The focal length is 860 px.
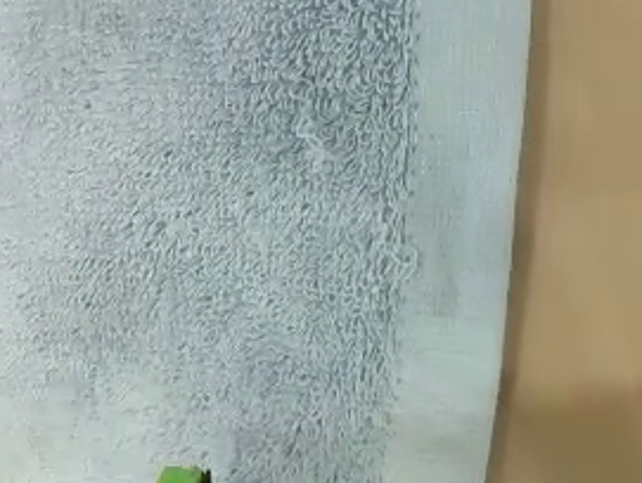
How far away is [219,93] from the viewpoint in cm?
14.5

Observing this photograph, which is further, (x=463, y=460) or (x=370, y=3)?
(x=463, y=460)

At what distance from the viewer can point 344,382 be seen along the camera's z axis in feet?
0.513

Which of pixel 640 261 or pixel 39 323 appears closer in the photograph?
pixel 640 261

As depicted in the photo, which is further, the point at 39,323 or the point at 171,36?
the point at 39,323

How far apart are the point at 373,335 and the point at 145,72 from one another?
0.200ft

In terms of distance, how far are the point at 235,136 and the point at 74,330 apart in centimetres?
5.1

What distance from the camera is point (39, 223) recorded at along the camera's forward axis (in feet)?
0.519

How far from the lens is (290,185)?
0.148 metres

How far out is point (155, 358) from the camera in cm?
16.2

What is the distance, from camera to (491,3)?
0.437ft

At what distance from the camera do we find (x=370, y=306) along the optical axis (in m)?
0.151

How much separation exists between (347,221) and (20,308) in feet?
0.224

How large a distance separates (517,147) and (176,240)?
62 mm

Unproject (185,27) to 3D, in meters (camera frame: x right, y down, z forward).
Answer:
(-0.024, -0.036, 0.143)

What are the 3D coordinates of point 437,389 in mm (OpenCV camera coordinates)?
(21, 27, 154)

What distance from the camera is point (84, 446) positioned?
0.171 metres

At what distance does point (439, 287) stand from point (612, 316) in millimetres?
31

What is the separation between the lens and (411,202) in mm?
145

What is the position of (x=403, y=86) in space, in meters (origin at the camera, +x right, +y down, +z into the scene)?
(0.013, -0.025, 0.139)
